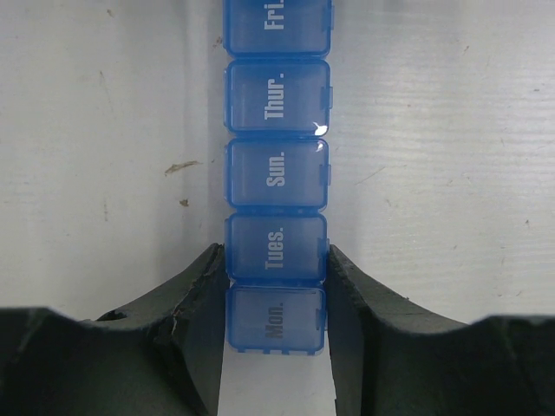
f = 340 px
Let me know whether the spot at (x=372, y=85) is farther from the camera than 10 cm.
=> Yes
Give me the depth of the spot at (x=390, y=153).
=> 15 cm
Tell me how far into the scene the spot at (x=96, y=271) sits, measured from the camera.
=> 16 cm
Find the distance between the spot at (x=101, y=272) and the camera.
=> 16 cm
